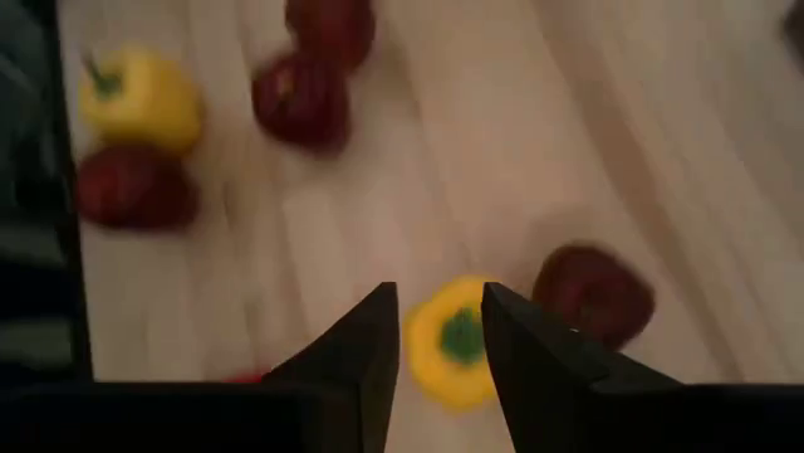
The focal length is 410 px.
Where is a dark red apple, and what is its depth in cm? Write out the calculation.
Position in the image: (135, 189)
Edge pixels: (136, 145), (136, 229)
Size in pixels = 229 - 145 = 84 px
Real size ≈ 6.0 cm
Distance from the camera = focal length × real size / size in pixels = 410 × 6.0 / 84 = 29.3 cm
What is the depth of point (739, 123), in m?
0.278
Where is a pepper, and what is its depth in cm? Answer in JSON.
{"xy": [141, 101], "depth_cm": 29.7}
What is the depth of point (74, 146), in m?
0.392
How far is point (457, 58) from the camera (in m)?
0.328
